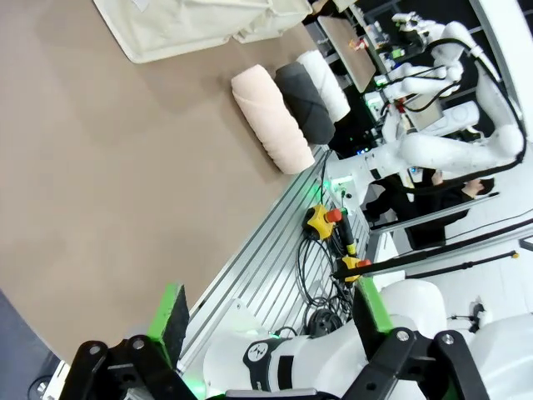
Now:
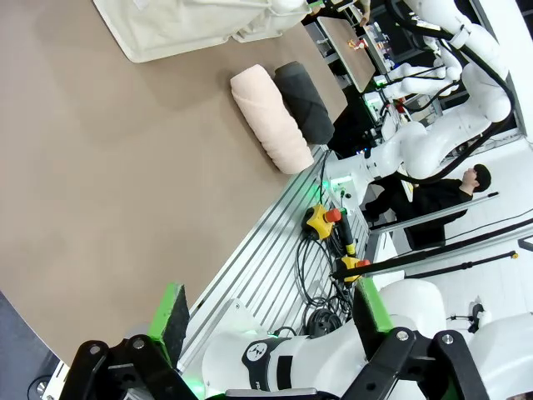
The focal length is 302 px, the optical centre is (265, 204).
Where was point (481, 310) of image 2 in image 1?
[482, 310]
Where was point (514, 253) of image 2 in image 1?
[514, 253]
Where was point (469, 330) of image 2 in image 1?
[469, 330]
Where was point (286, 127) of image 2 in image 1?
[287, 128]
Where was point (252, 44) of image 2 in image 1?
[253, 44]
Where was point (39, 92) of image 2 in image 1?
[40, 93]
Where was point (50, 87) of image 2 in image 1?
[51, 87]
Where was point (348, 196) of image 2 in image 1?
[349, 196]
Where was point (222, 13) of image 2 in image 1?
[223, 14]
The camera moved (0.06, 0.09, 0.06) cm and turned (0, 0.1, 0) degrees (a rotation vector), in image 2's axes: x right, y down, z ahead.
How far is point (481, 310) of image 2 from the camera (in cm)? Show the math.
Match in image 1: (482, 310)
Lens distortion: too large to triangulate
Estimated depth ≈ 109.1 cm
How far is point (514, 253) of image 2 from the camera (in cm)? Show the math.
Match in image 1: (514, 253)
Lens distortion: too large to triangulate
Estimated depth ≈ 109.0 cm
